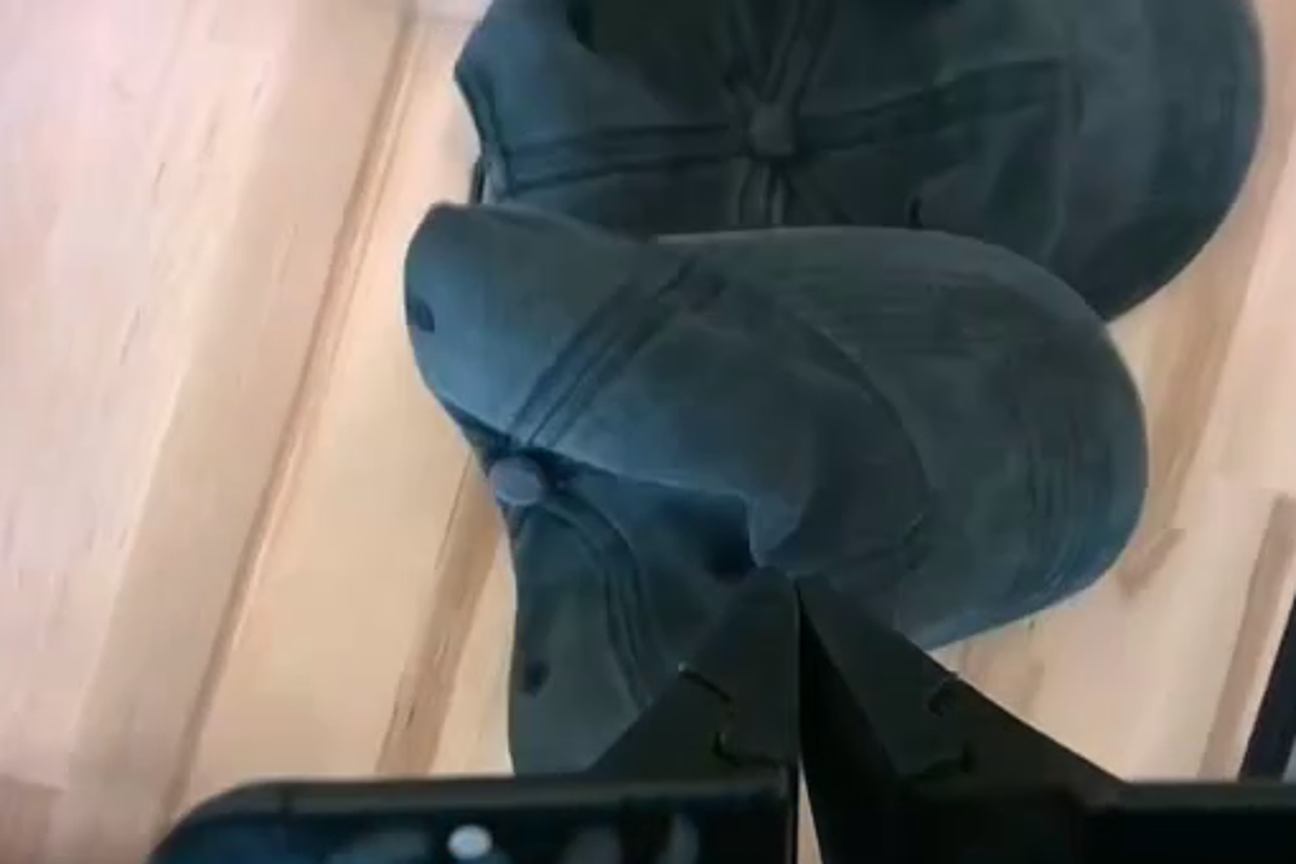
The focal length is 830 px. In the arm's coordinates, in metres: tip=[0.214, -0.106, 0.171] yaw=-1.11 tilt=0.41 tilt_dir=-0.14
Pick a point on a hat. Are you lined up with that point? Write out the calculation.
Hat: pixel (1032, 125)
Where the gripper would land: (649, 522)
Gap right in the picture ≈ 0.134 m
Gap up in the picture ≈ 0.132 m
Picture right, in the arm's axes = (cos(yaw), sin(yaw)) = (cos(-1.11), sin(-1.11)) = (0.445, -0.896)
Picture up, in the arm's axes = (-sin(yaw), cos(yaw)) = (0.896, 0.445)
Move = gap right × picture right + gap up × picture up = 0.134 × (0.445, -0.896) + 0.132 × (0.896, 0.445) = (0.178, -0.061) m
Target = tip + move = (0.214, -0.106) + (0.178, -0.061) = (0.392, -0.167) m
Distance to move = √(0.178² + (-0.061)²) = 0.188 m
Lined up (within 0.02 m)? 0.188 ≥ 0.02, so no
